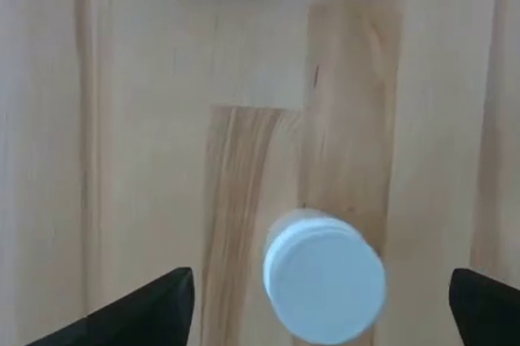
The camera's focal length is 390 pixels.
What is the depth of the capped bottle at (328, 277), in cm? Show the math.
True size ≈ 3.9 cm
Edge pixels: (263, 277), (386, 277)
Apparent size = 386 - 263 = 123 px
Distance = focal length × true size / apparent size = 390 × 3.9 / 123 = 12.4 cm
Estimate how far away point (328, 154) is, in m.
0.188
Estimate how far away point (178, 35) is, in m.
0.178
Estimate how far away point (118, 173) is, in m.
0.181
